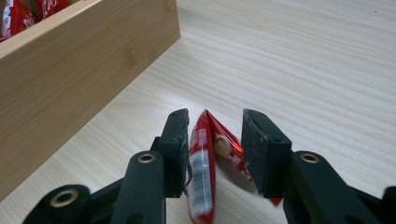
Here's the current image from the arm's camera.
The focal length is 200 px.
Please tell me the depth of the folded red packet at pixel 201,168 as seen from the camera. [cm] Around 9.3 cm.
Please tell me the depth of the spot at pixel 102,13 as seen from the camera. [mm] The camera is 136 mm from the spot at pixel 102,13.
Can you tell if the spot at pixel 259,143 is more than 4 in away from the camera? no
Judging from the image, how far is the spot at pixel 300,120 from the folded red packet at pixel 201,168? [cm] roughly 10.4 cm
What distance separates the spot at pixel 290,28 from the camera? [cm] About 23.0 cm from the camera.
